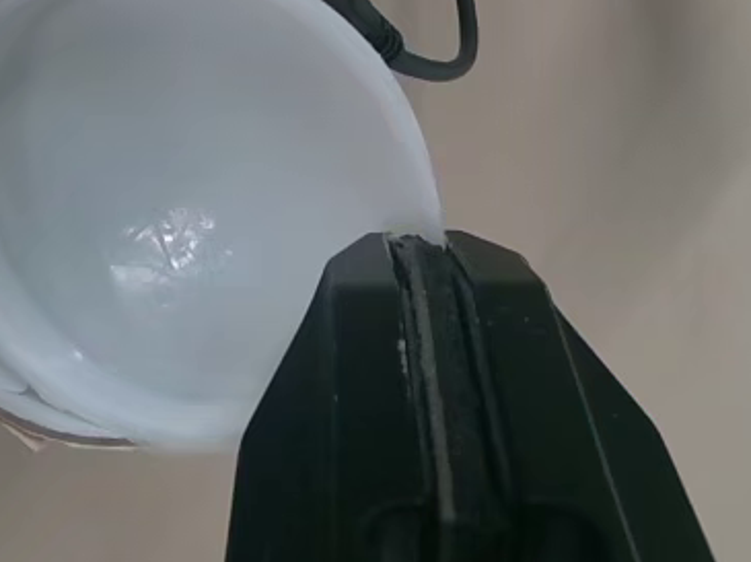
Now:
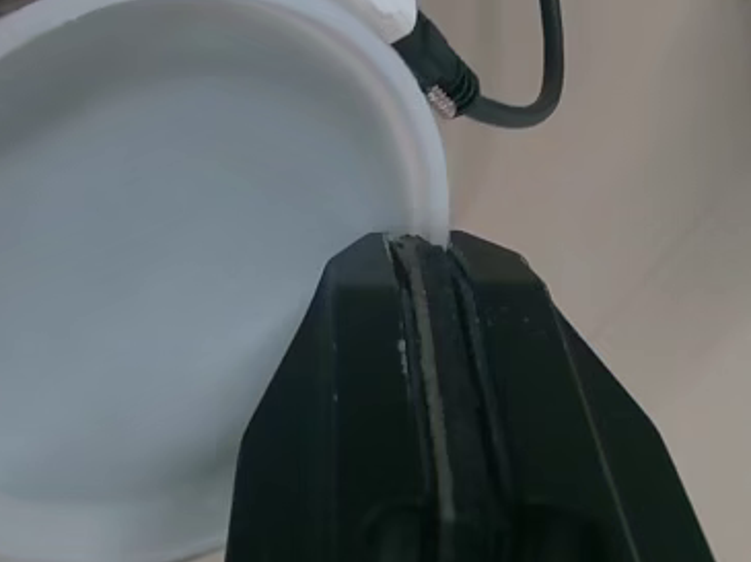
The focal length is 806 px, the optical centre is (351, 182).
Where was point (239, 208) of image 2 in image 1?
[219, 128]
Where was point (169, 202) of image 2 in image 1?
[159, 126]
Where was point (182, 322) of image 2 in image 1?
[178, 229]
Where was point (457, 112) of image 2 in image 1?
[389, 65]
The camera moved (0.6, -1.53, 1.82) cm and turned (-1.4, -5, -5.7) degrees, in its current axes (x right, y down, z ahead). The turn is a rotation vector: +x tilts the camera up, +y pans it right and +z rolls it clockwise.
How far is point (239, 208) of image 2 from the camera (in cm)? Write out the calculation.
Match in image 1: (219, 128)
Lens distortion: small
Corrected for the turn = (219, 128) rotated by (1.4, 5, 5.7) degrees = (297, 100)
Parallax in y = 100 - 208 = -108 px
Pixels from centre = 100 - 182 = -82 px
Depth = (focal length × move down - pixels from centre × move ahead) / parallax = (806 × (-1.53) - (-82) × 1.82) / (-108) = (-1233.18 - (-149.24)) / (-108) = -1083.94 / (-108) = 10.0 cm
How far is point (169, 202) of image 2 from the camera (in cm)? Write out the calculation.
Match in image 1: (159, 126)
Lens distortion: small
Corrected for the turn = (159, 126) rotated by (1.4, 5, 5.7) degrees = (239, 92)
Parallax in y = 92 - 202 = -110 px
Pixels from centre = 92 - 182 = -90 px
Depth = (focal length × move down - pixels from centre × move ahead) / parallax = (806 × (-1.53) - (-90) × 1.82) / (-110) = (-1233.18 - (-163.8)) / (-110) = -1069.38 / (-110) = 9.7 cm
